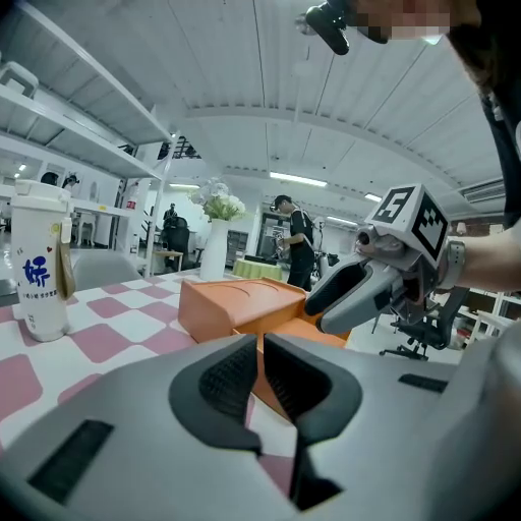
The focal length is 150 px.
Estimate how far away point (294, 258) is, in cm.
177.6
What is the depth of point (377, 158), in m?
2.04
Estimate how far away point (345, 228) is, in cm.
461.3
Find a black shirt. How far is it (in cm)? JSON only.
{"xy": [302, 253], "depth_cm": 173.1}
